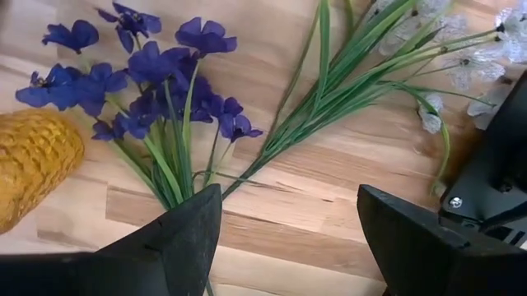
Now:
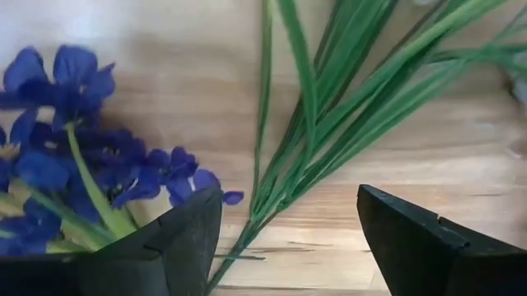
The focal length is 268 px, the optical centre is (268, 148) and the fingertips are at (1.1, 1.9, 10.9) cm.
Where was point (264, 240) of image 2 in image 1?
[260, 176]
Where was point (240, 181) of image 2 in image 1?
[262, 128]
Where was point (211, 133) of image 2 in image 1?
[254, 94]
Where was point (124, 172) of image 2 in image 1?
[197, 102]
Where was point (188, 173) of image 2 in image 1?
[234, 114]
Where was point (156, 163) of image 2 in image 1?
[215, 103]
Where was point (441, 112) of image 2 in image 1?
[383, 115]
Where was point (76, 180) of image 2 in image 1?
[181, 94]
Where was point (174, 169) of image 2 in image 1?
[225, 110]
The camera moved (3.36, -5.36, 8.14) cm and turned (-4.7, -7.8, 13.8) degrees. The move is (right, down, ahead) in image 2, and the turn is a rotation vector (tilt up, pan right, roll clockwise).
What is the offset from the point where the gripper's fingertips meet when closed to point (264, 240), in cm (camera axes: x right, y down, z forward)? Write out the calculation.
In image 1: (260, 176)
Lens distortion: small
Without the rotation = (260, 176) rotated by (4.7, 7.8, -13.8) degrees = (301, 151)
Disparity in y = 151 − 240 = -89 px
Pixels from centre = 151 − 148 = 3 px
Depth = (focal length × move down − pixels from centre × move ahead) / disparity = (268 × (-5.36) − 3 × 8.14) / (-89) = (-1436.48 − 24.42) / (-89) = -1460.9 / (-89) = 16.4 cm
Right of the camera = (x − centre x) × depth / focal length = (264 − 268) × 16.4 / 268 = -0.2 cm
Down from the camera = (y − centre y) × depth / focal length = (240 − 148) × 16.4 / 268 = 5.6 cm
From the fingertips = (right, down, depth) − fingertips = (-0.2, 5.6, 16.4) − (1.1, 1.9, 10.9) = (-1.3, 3.7, 5.5) cm
Between the fingers? no
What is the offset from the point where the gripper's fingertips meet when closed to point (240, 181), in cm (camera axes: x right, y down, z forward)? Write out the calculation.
In image 1: (262, 128)
Lens distortion: small
Without the rotation = (262, 128) rotated by (4.7, 7.8, -13.8) degrees = (291, 103)
Disparity in y = 103 − 181 = -78 px
Pixels from centre = 103 − 148 = -45 px
Depth = (focal length × move down − pixels from centre × move ahead) / disparity = (268 × (-5.36) − (-45) × 8.14) / (-78) = (-1436.48 − (-366.3)) / (-78) = -1070.18 / (-78) = 13.7 cm
Right of the camera = (x − centre x) × depth / focal length = (240 − 268) × 13.7 / 268 = -1.4 cm
Down from the camera = (y − centre y) × depth / focal length = (181 − 148) × 13.7 / 268 = 1.7 cm
From the fingertips = (right, down, depth) − fingertips = (-1.4, 1.7, 13.7) − (1.1, 1.9, 10.9) = (-2.5, -0.2, 2.8) cm
Between the fingers? no
